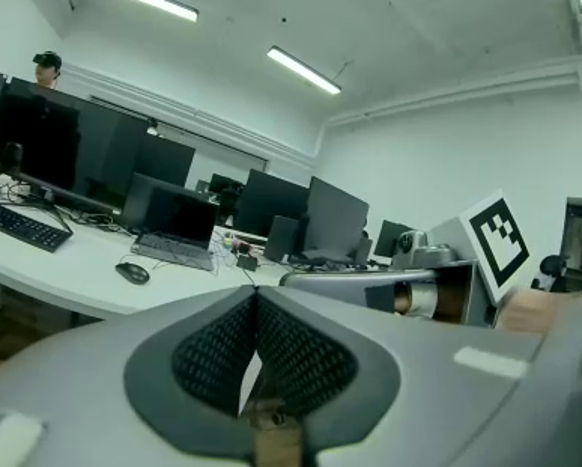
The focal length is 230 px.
### Distance of the mouse seen at (130, 271) from the lens?
0.5 meters

### How far does the camera sit from the spot at (211, 261)?
0.9 meters

### Estimate depth: the spot at (194, 172).
3.6 meters

### I'd like to know which is nearer the camera: the spot at (360, 133) or the spot at (414, 116).
the spot at (414, 116)

### Is the spot at (184, 21) located more distant from the camera compared to the spot at (134, 223)?
yes

### How far does the camera sit from the spot at (214, 299)?
0.1 meters

